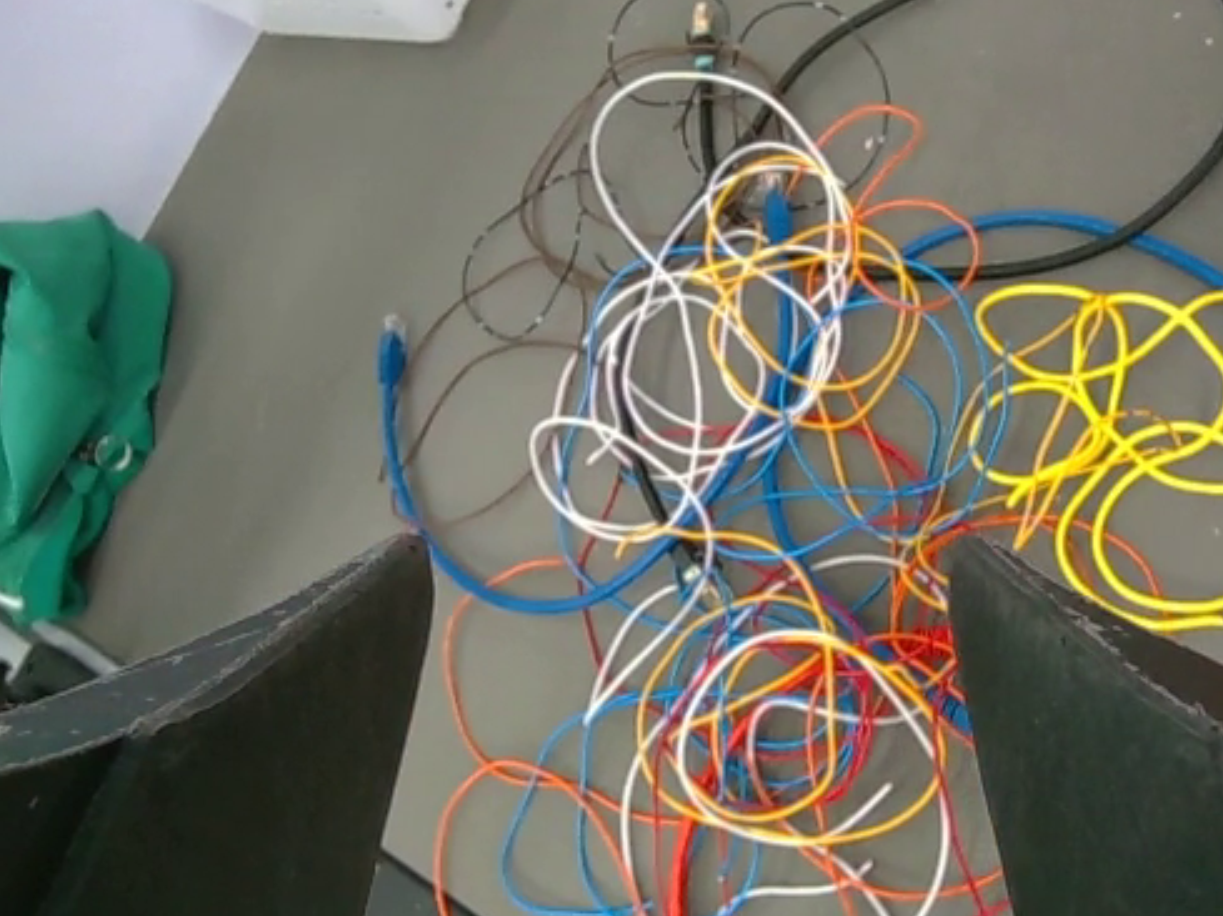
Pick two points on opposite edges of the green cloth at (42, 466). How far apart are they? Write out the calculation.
True size: about 23.5 cm
Endpoints: (42, 223), (42, 616)
Size in pixels = 616 - 223 = 393 px
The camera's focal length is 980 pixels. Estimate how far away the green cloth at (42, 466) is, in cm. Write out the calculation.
Depth = focal length * true size / size in pixels = 980 * 23.5 / 393 = 58.6 cm
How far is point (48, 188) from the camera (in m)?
0.706
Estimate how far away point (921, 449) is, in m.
0.417
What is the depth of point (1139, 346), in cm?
39.3
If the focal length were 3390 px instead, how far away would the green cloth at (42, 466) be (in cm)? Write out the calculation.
Depth = focal length * true size / size in pixels = 3390 * 23.5 / 393 = 202.7 cm
